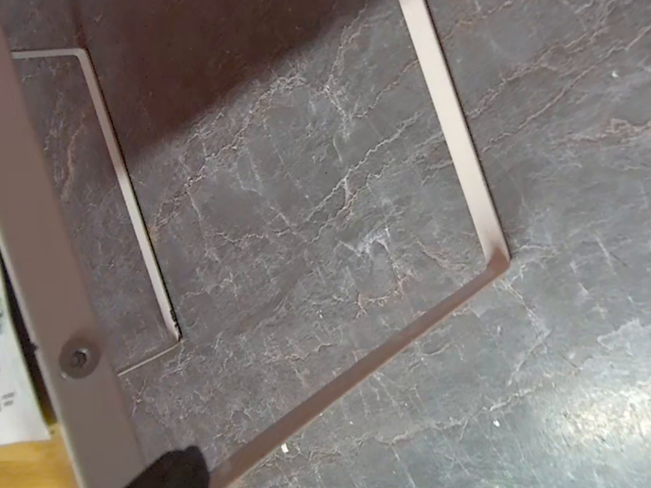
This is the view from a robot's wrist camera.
> Which would the camera see as farther away: the spot at pixel 155,376 or the spot at pixel 439,29?
the spot at pixel 155,376
> Range to the spot at pixel 629,9?
173 millimeters
> is the spot at pixel 221,442 further away than 200 millimeters from cam
Write 1 for yes and 0 for no.
1
> How far from the spot at pixel 617,23 is the spot at pixel 439,29?
76 millimeters
> For this image, is the camera closer to the spot at pixel 384,232 or not, when compared with the spot at pixel 617,23? Write 1 for yes and 0 for no.
0
> Estimate the distance between the camera and the spot at pixel 565,191.
210 millimeters
